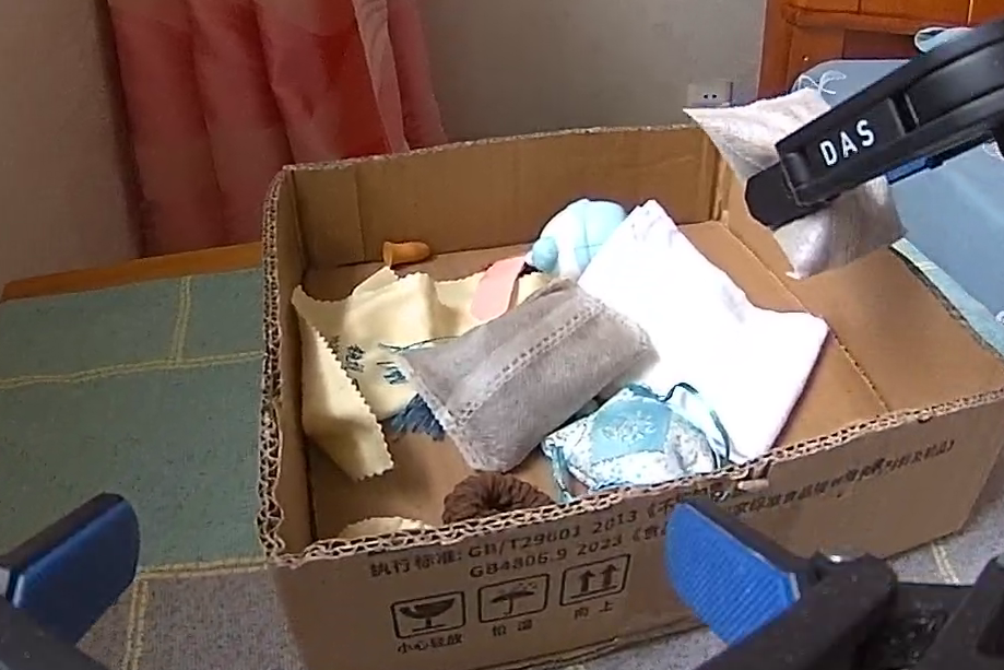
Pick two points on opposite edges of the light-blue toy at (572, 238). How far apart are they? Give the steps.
Real span ~ 4.3 cm
Edge pixels: (545, 273), (602, 200)
Span in the image = sqrt((602 - 545)**2 + (273 - 200)**2) = 93 px
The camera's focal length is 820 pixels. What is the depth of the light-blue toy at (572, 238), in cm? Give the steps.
Depth = focal length * real span / span in the image = 820 * 4.3 / 93 = 37.9 cm
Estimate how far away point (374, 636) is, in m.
0.216
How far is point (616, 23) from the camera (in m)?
1.214
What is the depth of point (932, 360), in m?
0.265
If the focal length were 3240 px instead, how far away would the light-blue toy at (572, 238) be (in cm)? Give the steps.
Depth = focal length * real span / span in the image = 3240 * 4.3 / 93 = 149.8 cm
